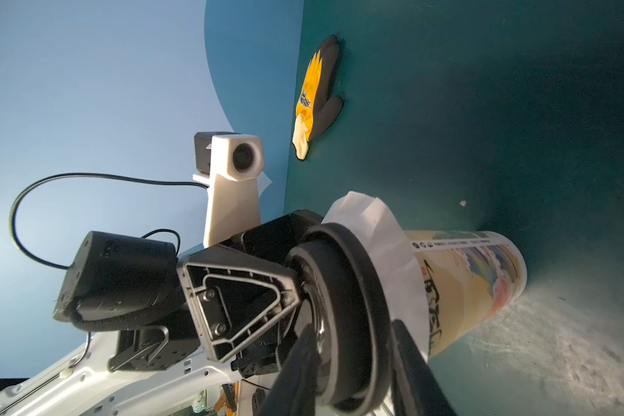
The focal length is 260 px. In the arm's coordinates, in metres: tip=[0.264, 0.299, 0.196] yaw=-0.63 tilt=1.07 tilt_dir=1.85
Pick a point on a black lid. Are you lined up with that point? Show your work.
Black lid: pixel (337, 295)
Spot straight below the gripper: (427, 328)
Gap right in the image ~ -0.020 m
Gap up in the image ~ 0.014 m
Image right, in the arm's axes = (cos(yaw), sin(yaw)) = (cos(-0.63), sin(-0.63)) = (0.808, -0.589)
Image up, in the arm's axes = (-sin(yaw), cos(yaw)) = (0.589, 0.808)
Move = gap right * image right + gap up * image up = -0.020 * (0.808, -0.589) + 0.014 * (0.589, 0.808) = (-0.008, 0.023) m
Goal = tip + move = (0.264, 0.299) + (-0.008, 0.023) = (0.256, 0.322) m
Distance to move = sqrt((-0.008)**2 + 0.023**2) = 0.024 m
Lined up (within 0.02 m)? 0.024 >= 0.02, so no
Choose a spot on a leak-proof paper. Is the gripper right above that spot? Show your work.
Leak-proof paper: pixel (396, 255)
Spot straight below the gripper: (427, 328)
Gap right in the image ~ -0.010 m
Gap up in the image ~ 0.030 m
Image right, in the arm's axes = (cos(yaw), sin(yaw)) = (cos(-0.63), sin(-0.63)) = (0.808, -0.589)
Image up, in the arm's axes = (-sin(yaw), cos(yaw)) = (0.589, 0.808)
Move = gap right * image right + gap up * image up = -0.010 * (0.808, -0.589) + 0.030 * (0.589, 0.808) = (0.010, 0.030) m
Goal = tip + move = (0.264, 0.299) + (0.010, 0.030) = (0.274, 0.329) m
Distance to move = sqrt(0.010**2 + 0.030**2) = 0.032 m
Lined up (within 0.02 m)? 0.032 >= 0.02, so no
